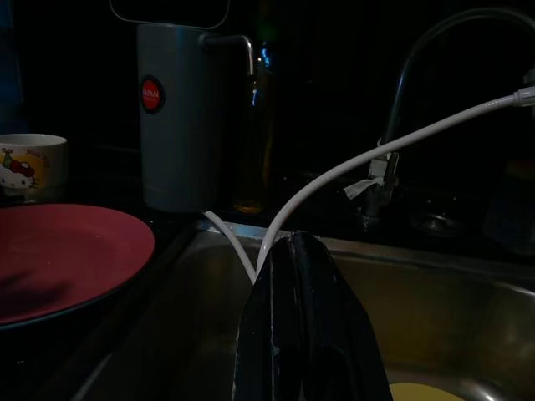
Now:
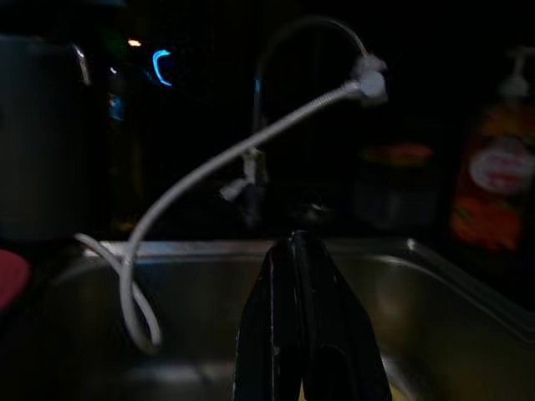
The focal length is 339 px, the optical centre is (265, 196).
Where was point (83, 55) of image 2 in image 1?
[251, 47]
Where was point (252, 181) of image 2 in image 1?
[380, 183]
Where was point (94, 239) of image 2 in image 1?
[219, 218]
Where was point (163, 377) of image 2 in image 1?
hidden
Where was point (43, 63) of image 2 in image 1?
[203, 51]
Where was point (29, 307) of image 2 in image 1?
[170, 274]
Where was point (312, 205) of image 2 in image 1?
[436, 215]
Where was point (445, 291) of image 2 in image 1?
out of view
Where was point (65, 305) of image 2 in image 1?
[193, 275]
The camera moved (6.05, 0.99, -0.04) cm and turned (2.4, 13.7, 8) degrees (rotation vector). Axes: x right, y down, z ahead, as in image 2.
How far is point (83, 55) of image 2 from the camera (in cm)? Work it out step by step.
Match in image 1: (251, 47)
Lens distortion: small
With the camera's turn undone = (251, 47) rotated by (-2.4, -13.7, -8) degrees = (148, 66)
Disparity in x = 148 - 83 = 65 px
Pixels from centre = 148 - 265 = -117 px
Depth = (focal length × move right - pixels from centre × move ahead) / disparity = (339 × 6.05 - (-117) × (-0.04)) / 65 = (2050.95 - 4.68) / 65 = 2046.27 / 65 = 31.5 cm
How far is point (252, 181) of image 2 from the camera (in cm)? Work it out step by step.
Match in image 1: (380, 183)
Lens distortion: small
With the camera's turn undone = (380, 183) rotated by (-2.4, -13.7, -8) degrees = (293, 188)
Disparity in x = 293 - 252 = 41 px
Pixels from centre = 293 - 265 = 28 px
Depth = (focal length × move right - pixels from centre × move ahead) / disparity = (339 × 6.05 - 28 × (-0.04)) / 41 = (2050.95 - (-1.12)) / 41 = 2052.07 / 41 = 50.1 cm
